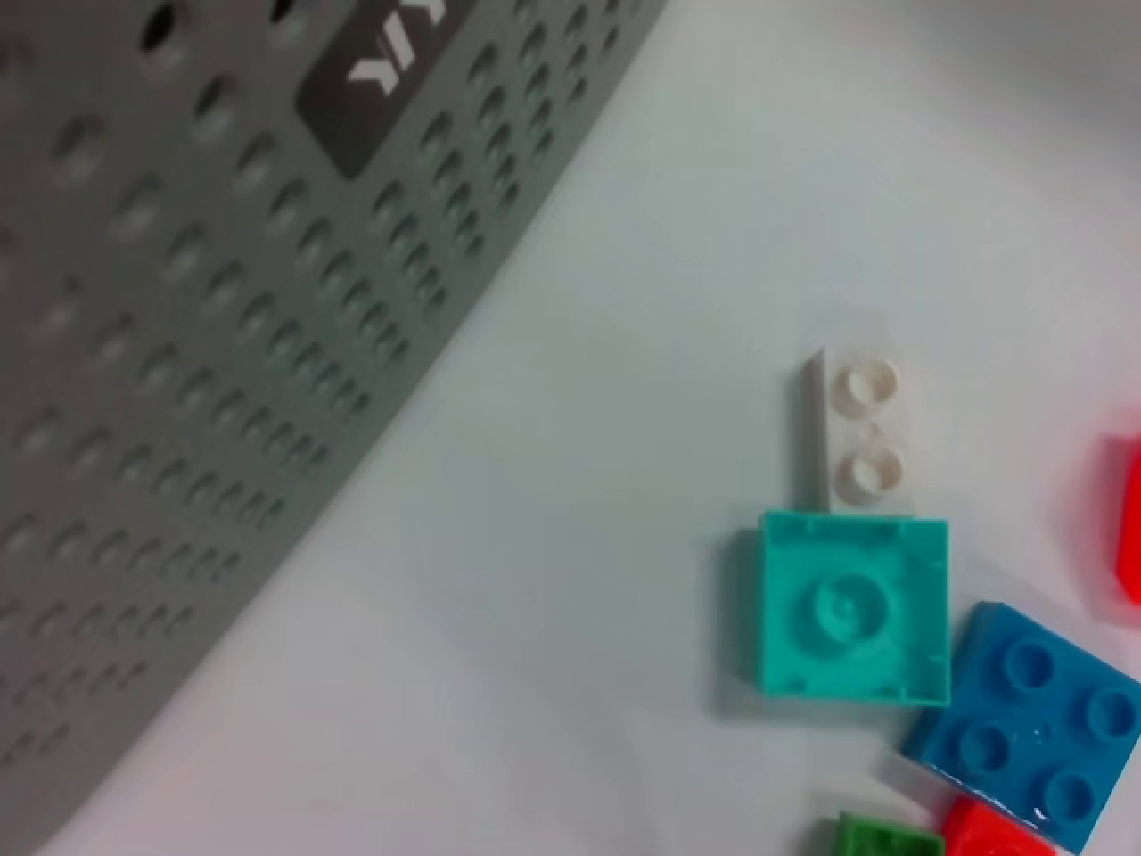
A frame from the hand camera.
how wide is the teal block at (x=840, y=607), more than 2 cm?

yep

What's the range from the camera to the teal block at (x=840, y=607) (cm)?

Depth: 19.4 cm.

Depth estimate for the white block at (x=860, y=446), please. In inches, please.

7.7 in or so.

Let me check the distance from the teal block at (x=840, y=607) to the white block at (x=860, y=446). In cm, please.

The distance is about 2.9 cm.

